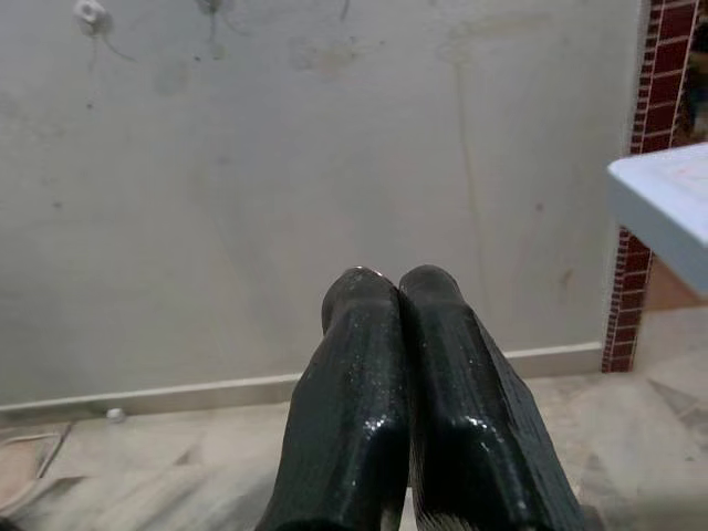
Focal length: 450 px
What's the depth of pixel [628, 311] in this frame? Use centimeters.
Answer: 100.5
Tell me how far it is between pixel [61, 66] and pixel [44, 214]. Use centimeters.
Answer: 32.2
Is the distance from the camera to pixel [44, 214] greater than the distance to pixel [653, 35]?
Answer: yes
